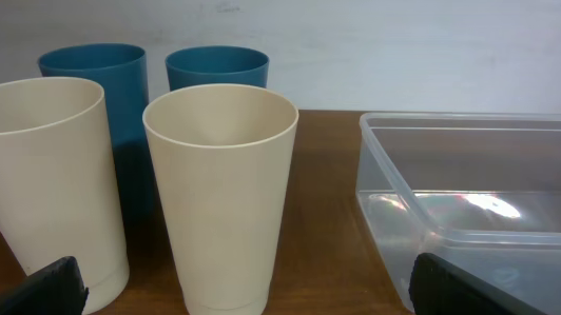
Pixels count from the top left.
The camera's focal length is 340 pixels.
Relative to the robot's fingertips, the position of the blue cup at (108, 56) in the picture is higher.
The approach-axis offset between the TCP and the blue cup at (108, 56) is 27 centimetres.
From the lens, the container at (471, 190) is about 42 centimetres away.
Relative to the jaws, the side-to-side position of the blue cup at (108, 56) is 14 centimetres to the left.
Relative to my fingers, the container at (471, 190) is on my right.
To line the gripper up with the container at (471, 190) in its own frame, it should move 27 centimetres to the right and 15 centimetres down.
